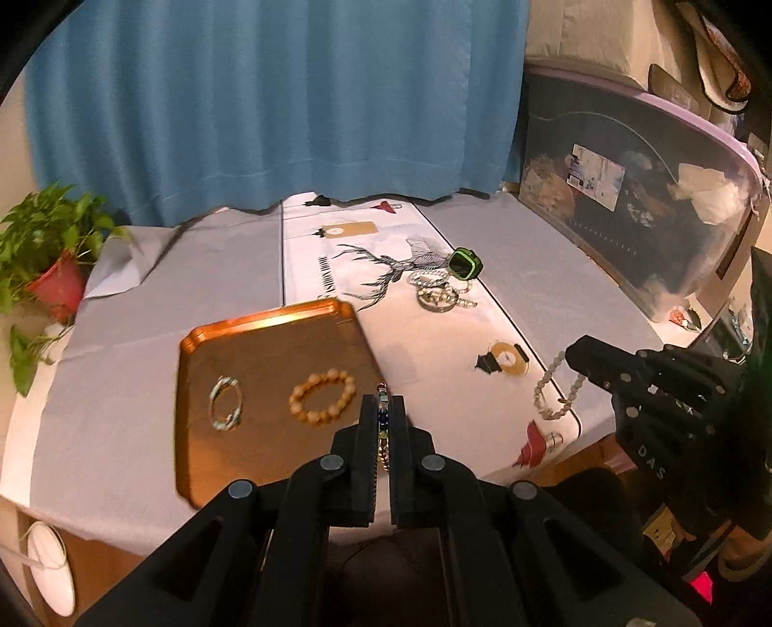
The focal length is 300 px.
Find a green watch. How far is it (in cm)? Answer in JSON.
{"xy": [464, 263], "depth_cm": 47.1}
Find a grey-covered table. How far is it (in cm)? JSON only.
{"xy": [530, 251], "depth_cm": 57.7}
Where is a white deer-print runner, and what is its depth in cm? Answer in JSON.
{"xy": [337, 260], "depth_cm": 51.6}
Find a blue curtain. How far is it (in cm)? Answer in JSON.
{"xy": [270, 106], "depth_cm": 47.5}
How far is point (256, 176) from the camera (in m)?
0.56
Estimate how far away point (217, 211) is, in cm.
65.5
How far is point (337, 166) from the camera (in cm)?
58.9
